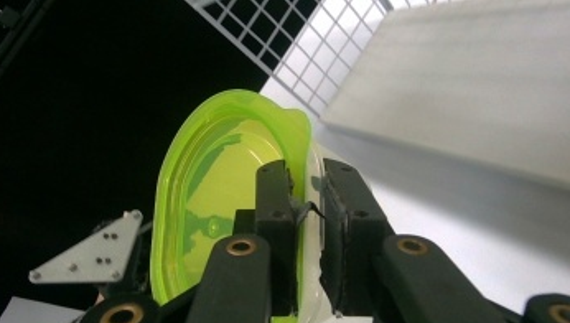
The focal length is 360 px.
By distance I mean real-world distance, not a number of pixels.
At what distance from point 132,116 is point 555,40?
1097mm

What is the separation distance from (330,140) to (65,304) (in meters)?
1.170

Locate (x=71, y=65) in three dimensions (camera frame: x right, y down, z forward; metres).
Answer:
(-0.603, -0.272, 0.991)

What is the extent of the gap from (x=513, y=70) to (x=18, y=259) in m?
1.326

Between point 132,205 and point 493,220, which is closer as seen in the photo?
point 493,220

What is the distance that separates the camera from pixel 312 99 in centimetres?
45.7

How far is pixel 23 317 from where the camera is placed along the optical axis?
1.065 meters

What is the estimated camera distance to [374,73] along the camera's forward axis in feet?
1.226

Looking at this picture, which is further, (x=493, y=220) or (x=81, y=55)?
(x=81, y=55)

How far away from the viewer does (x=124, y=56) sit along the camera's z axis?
1055 mm

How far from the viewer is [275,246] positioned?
0.079 meters

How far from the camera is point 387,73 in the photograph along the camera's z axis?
0.359 meters

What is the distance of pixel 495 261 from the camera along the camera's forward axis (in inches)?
8.82

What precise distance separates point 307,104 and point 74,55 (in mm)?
857

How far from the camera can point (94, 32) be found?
995 mm

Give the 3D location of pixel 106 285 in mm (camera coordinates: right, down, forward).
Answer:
(-143, 100, 279)

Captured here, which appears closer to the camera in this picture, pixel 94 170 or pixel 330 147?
pixel 330 147
